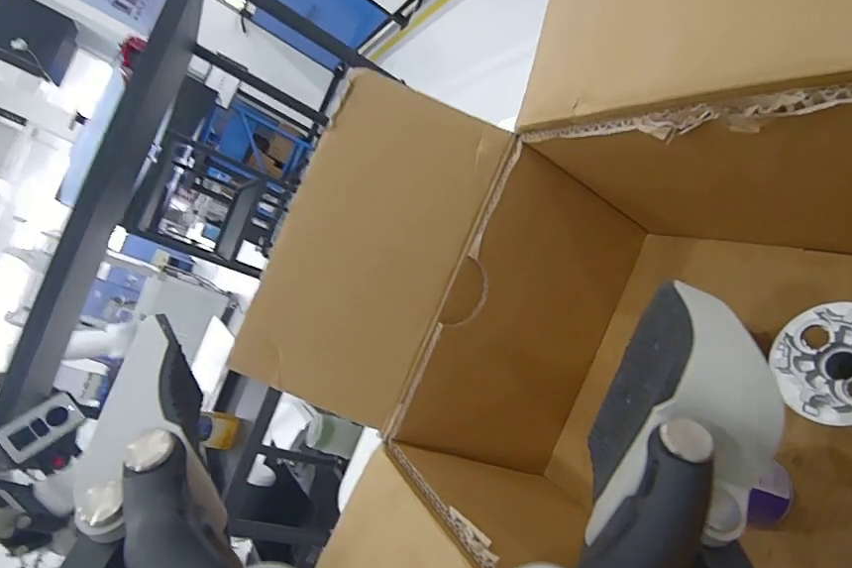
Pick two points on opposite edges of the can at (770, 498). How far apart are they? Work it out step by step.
True span ≈ 3.6 cm
Edges: (756, 528), (785, 470)
Apparent span = √((785 − 756)² + (528 − 470)²) = 65 px
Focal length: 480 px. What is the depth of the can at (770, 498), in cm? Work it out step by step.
Distance from the camera = focal length × true span ÷ apparent span = 480 × 3.6 ÷ 65 = 26.6 cm
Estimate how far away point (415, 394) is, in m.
0.324
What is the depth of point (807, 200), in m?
0.229
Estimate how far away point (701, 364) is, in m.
0.079
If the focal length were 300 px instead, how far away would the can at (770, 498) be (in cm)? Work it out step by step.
Distance from the camera = focal length × true span ÷ apparent span = 300 × 3.6 ÷ 65 = 16.6 cm
